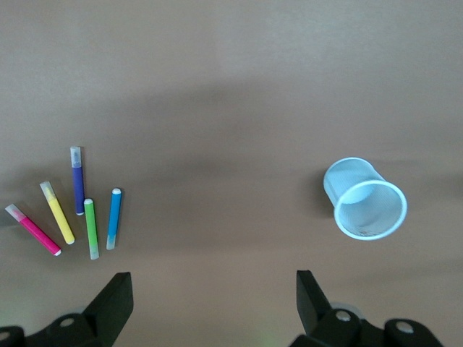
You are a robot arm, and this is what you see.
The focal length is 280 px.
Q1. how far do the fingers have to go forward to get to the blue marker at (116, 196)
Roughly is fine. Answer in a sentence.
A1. Along the gripper's pointing direction, the blue marker at (116, 196) lies ahead of the fingertips by 34 centimetres.

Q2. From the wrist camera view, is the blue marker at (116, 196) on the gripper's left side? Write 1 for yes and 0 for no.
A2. 1

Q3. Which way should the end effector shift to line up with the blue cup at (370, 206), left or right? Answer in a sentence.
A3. With the gripper as reference, the blue cup at (370, 206) sits to the right.

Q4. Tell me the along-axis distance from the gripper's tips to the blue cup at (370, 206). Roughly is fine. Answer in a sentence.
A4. Looking down the gripper's axis, the fingertips are behind the blue cup at (370, 206) by 26 centimetres.

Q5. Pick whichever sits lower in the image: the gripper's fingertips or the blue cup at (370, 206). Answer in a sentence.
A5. The gripper's fingertips are lower in the image.

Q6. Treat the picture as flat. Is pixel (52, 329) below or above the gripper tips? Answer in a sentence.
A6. Pixel (52, 329) appears below the gripper tips in the picture.

